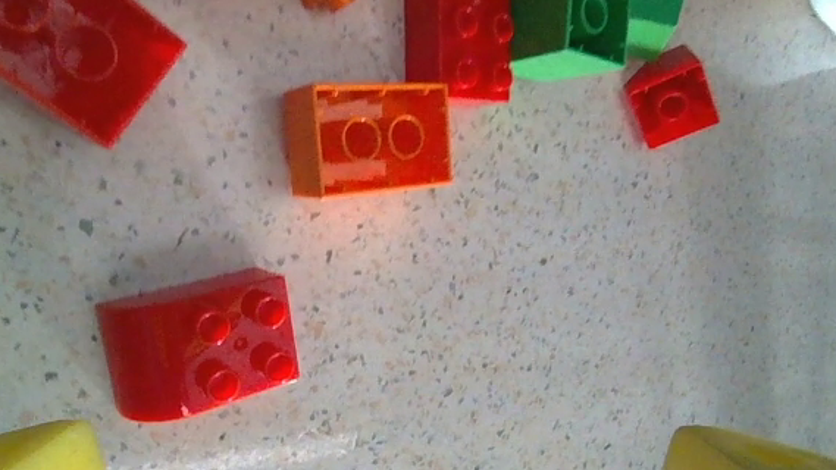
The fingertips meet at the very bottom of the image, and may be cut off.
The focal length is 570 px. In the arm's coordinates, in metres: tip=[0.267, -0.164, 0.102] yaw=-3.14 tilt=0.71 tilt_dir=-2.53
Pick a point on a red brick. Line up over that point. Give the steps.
Red brick: pixel (199, 345)
Where the gripper would land: (228, 352)
Offset right in the image ≈ -0.008 m
Offset up in the image ≈ 0.003 m
Image right, in the arm's axes = (cos(yaw), sin(yaw)) = (cos(-3.14), sin(-3.14)) = (-1.000, -0.002)
Image up, in the arm's axes = (-sin(yaw), cos(yaw)) = (0.002, -1.000)
Move = offset right × image right + offset up × image up = -0.008 × (-1.000, -0.002) + 0.003 × (0.002, -1.000) = (0.008, -0.003) m
New position = tip + move = (0.267, -0.164) + (0.008, -0.003) = (0.275, -0.167) m
Distance to move = √(0.008² + (-0.003)²) = 0.009 m
Lined up already (within 0.02 m)? 0.009 < 0.02, so yes
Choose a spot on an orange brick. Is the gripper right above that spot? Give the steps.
Orange brick: pixel (369, 138)
Where the gripper would land: (228, 352)
Offset right in the image ≈ 0.043 m
Offset up in the image ≈ 0.058 m
Image right, in the arm's axes = (cos(yaw), sin(yaw)) = (cos(-3.14), sin(-3.14)) = (-1.000, -0.002)
Image up, in the arm's axes = (-sin(yaw), cos(yaw)) = (0.002, -1.000)
Move = offset right × image right + offset up × image up = 0.043 × (-1.000, -0.002) + 0.058 × (0.002, -1.000) = (-0.043, -0.058) m
New position = tip + move = (0.267, -0.164) + (-0.043, -0.058) = (0.224, -0.222) m
Distance to move = √((-0.043)² + (-0.058)²) = 0.072 m
Lined up (within 0.02 m)? 0.072 ≥ 0.02, so no
